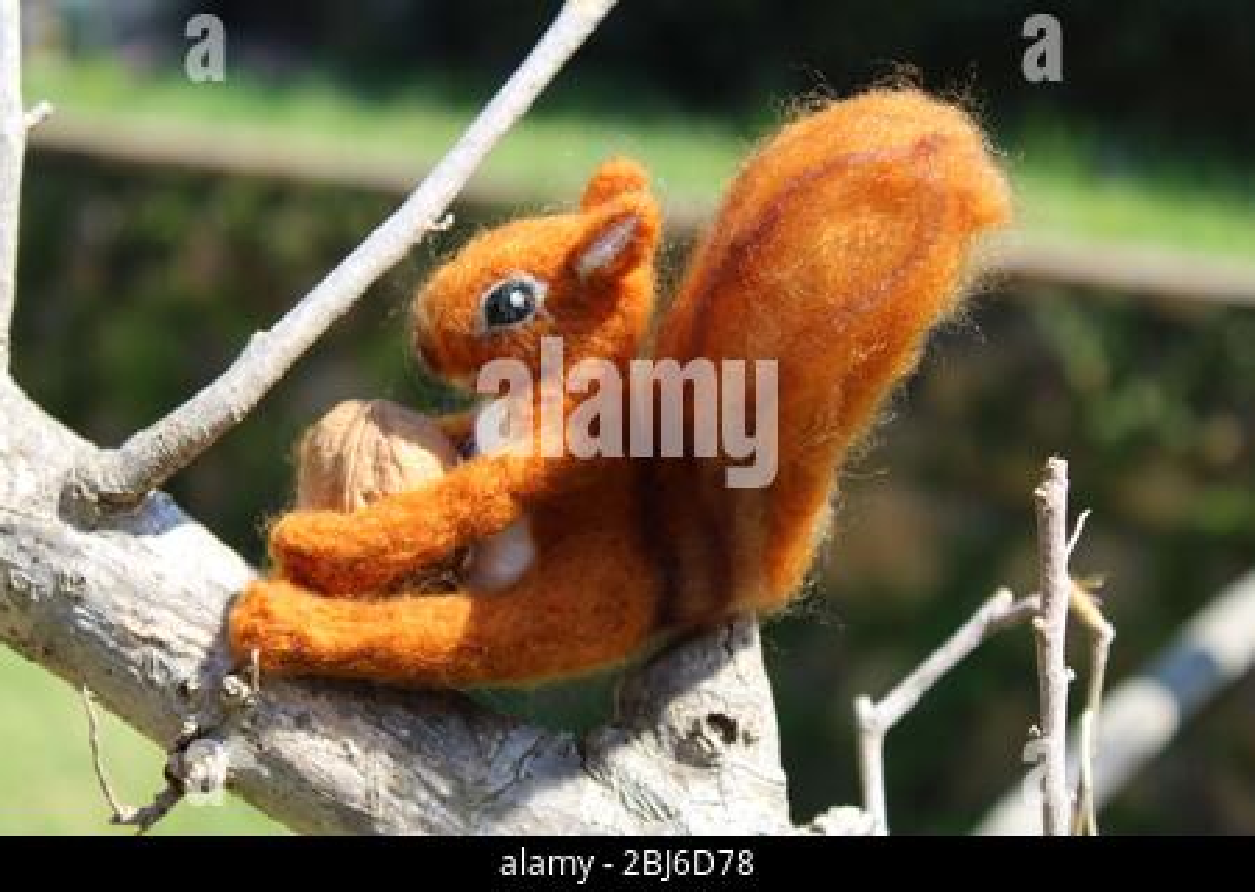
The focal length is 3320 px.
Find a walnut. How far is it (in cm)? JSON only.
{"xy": [375, 466], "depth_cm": 61.7}
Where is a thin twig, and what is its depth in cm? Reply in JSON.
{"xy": [1052, 645], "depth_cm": 61.3}
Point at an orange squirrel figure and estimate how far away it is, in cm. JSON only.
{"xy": [645, 519], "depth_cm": 62.0}
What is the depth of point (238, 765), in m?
0.607
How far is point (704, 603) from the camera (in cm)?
62.5
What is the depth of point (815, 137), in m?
0.600
